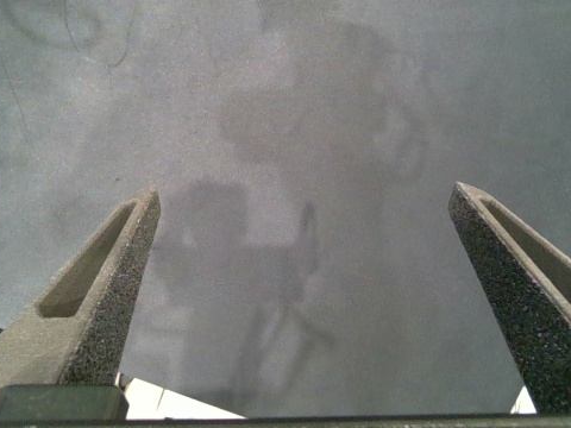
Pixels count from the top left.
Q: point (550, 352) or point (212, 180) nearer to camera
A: Point (550, 352)
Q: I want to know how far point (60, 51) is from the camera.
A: Around 27.0 centimeters
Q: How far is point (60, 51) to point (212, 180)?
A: Around 14.1 centimeters
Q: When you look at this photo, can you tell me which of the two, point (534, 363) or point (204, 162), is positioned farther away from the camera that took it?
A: Point (204, 162)
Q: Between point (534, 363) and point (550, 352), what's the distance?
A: Around 0.7 centimeters
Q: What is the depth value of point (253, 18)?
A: Around 29.2 centimeters
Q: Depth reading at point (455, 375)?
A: Around 35.6 centimeters
